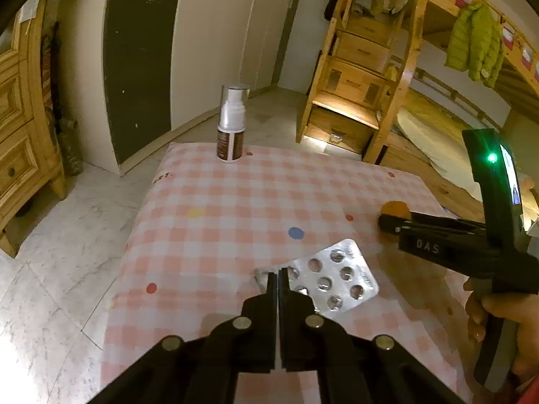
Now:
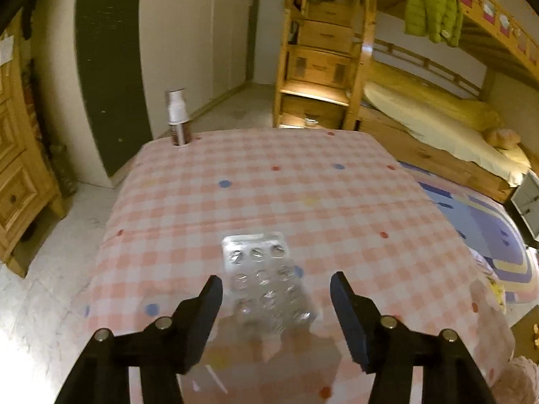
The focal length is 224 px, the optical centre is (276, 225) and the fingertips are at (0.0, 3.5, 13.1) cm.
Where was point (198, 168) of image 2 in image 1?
[257, 195]
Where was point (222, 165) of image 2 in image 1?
[287, 197]
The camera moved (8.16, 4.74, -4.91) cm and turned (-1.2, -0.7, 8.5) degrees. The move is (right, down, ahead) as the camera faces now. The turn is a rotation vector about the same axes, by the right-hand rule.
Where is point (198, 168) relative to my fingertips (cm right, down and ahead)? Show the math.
In image 1: (257, 195)
Lens distortion: too large to triangulate
Depth by eye ~ 27.3 cm
Right of the camera ~ -10.1 cm
Down from the camera ~ -7.5 cm
Offset = (right, down, depth) - fingertips = (-10.1, -7.5, 27.3) - (0.0, 3.5, 13.1) = (-10.1, -11.0, 14.2) cm
Is that point where the fingertips would close? no
